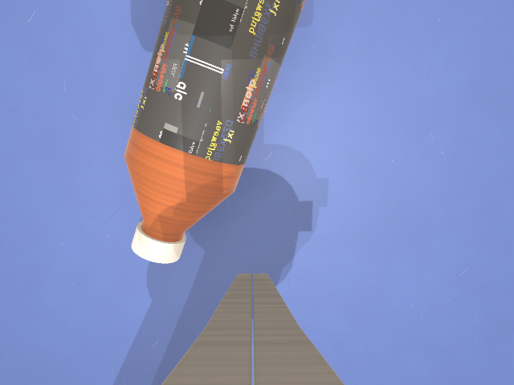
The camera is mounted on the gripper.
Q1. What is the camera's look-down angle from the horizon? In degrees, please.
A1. 76

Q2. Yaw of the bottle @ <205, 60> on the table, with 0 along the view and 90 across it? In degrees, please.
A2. 23

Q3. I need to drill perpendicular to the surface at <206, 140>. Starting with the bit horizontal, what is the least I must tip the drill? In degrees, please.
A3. 73

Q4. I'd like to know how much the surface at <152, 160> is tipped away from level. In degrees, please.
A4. 21

